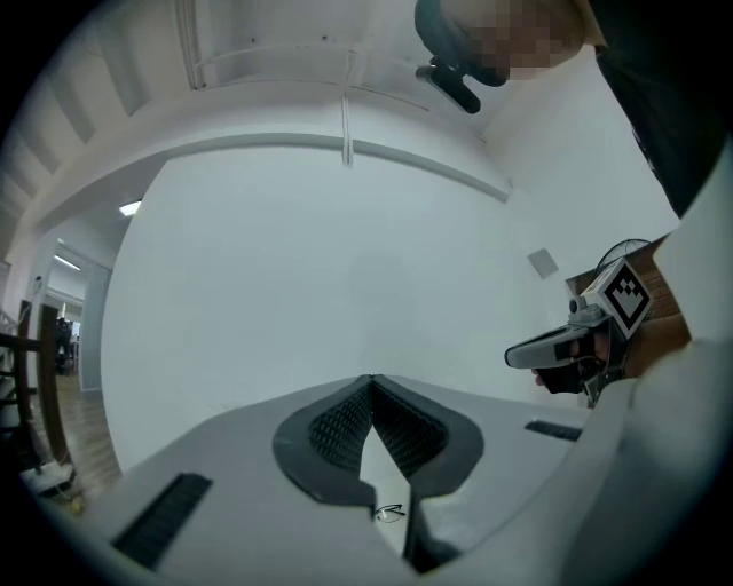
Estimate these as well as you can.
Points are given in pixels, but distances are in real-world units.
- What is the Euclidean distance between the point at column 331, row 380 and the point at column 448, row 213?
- about 904 mm
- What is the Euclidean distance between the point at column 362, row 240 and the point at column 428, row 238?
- about 301 mm
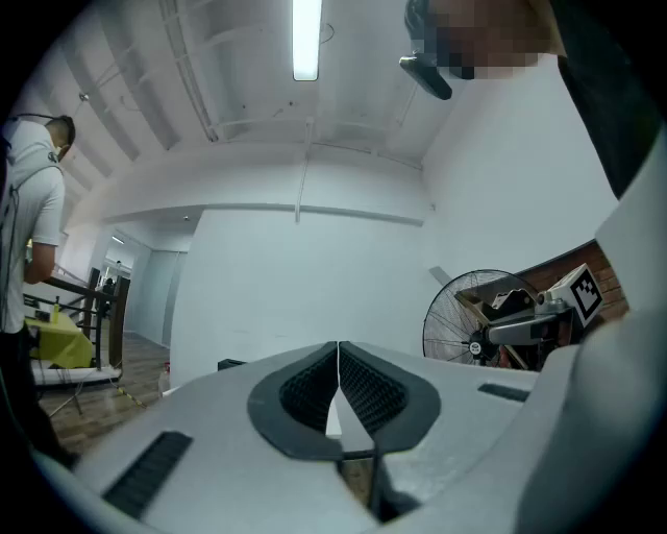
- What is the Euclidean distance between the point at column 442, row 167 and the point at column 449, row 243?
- about 868 mm
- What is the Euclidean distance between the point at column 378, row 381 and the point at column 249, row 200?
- about 1662 mm
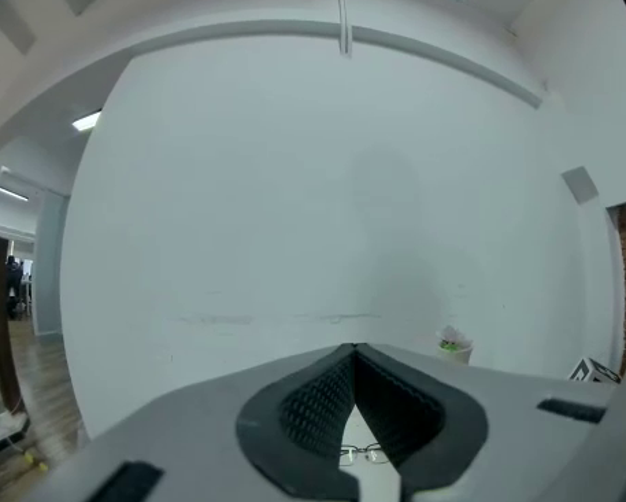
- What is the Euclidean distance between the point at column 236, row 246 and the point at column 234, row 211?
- about 92 mm
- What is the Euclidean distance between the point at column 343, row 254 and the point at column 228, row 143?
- about 470 mm
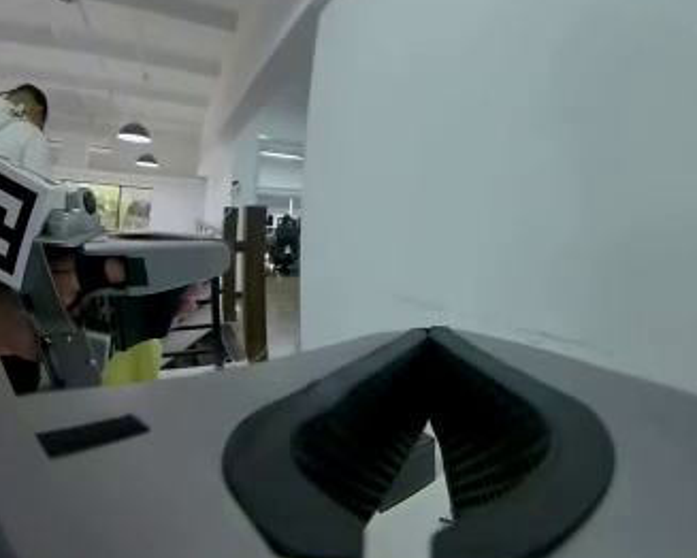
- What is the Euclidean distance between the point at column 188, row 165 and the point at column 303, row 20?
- about 5345 mm
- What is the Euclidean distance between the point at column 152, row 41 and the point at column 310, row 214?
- about 4818 mm
